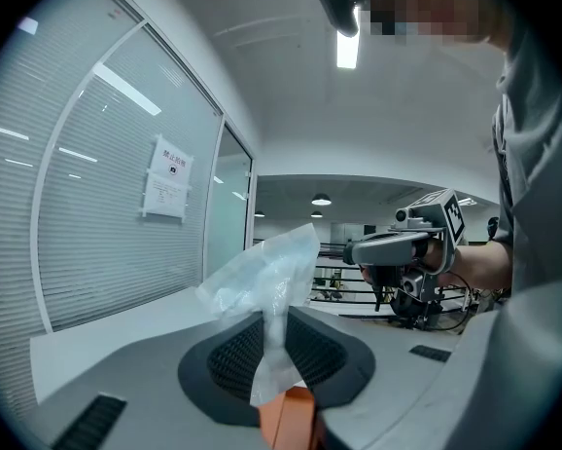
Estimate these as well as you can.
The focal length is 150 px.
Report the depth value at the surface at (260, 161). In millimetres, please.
about 2338 millimetres
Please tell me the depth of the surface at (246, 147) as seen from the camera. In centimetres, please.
about 187.5 centimetres
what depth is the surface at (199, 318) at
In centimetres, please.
about 55.6 centimetres
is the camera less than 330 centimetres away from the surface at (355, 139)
yes
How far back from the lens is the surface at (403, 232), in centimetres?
about 17.4 centimetres
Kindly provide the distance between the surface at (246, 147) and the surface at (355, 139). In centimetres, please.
about 171.6 centimetres
